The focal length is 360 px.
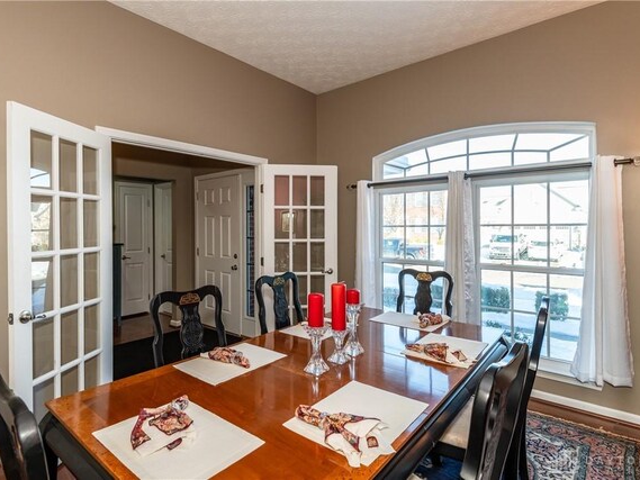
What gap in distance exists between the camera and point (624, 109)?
2.62m

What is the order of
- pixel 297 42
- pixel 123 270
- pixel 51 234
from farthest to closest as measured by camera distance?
pixel 123 270, pixel 297 42, pixel 51 234

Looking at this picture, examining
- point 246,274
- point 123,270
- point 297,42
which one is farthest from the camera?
point 123,270

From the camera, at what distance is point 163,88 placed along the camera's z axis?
2870 mm

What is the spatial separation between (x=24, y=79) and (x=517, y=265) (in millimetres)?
3809

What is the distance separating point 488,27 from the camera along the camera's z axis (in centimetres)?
300

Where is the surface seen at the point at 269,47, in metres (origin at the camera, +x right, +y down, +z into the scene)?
(-0.46, -1.73, 3.24)

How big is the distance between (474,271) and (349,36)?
229 cm

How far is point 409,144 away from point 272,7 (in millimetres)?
1797

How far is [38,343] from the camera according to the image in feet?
6.62

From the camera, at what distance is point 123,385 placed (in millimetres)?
1394

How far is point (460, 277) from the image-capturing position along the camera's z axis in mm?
3196

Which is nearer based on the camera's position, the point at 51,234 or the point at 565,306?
the point at 51,234

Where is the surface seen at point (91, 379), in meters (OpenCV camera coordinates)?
(-1.51, 0.93, 2.37)

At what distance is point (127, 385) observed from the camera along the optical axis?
1.40 metres

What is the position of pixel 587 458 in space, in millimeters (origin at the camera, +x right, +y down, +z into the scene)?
(1580, 1290, 2181)

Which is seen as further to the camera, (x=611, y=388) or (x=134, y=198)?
(x=134, y=198)

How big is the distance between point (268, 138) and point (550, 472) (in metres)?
3.47

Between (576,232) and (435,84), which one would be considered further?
(435,84)

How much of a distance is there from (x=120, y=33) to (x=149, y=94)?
0.43 metres

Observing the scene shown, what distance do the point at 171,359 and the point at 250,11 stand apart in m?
3.37

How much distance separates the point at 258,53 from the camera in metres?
3.34

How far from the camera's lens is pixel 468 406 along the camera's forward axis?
1.82 metres
